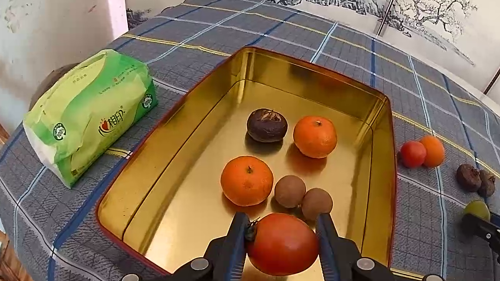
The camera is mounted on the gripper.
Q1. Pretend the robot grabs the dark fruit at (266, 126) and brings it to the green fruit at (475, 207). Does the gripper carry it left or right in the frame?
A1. Right.

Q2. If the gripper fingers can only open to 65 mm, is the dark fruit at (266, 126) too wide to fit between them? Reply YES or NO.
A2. NO.

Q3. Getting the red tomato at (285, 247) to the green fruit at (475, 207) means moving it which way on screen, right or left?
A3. Right.

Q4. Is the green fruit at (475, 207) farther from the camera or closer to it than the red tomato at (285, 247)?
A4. Farther.

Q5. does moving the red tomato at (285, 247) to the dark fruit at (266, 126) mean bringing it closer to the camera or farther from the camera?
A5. Farther.

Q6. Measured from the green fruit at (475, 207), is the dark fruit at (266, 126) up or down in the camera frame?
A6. Up.

